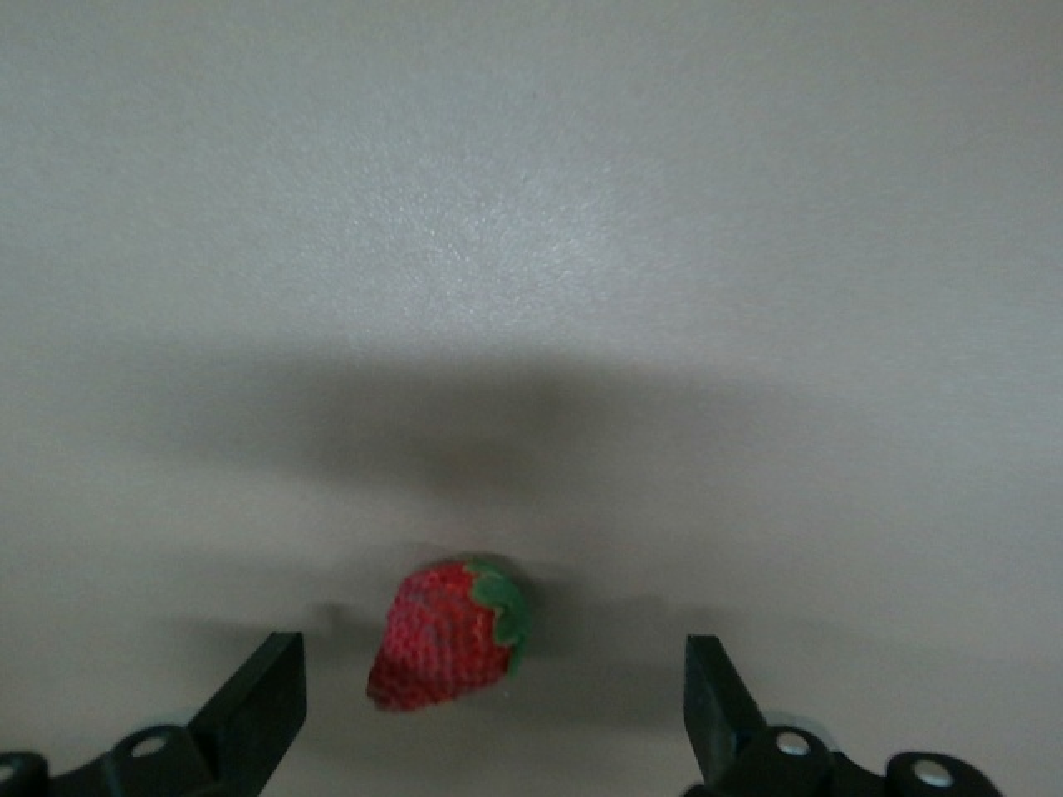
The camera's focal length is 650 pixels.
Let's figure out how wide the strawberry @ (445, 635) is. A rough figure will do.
0.03m

